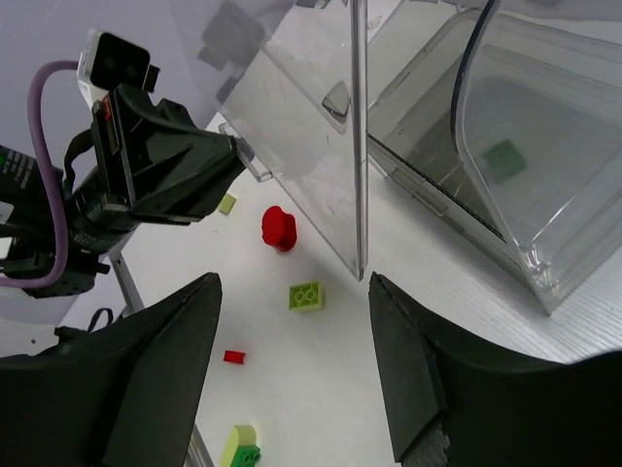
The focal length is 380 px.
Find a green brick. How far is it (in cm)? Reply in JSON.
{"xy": [305, 297], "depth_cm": 48.6}
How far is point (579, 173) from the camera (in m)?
0.357
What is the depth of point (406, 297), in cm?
11.7
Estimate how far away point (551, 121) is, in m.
0.390
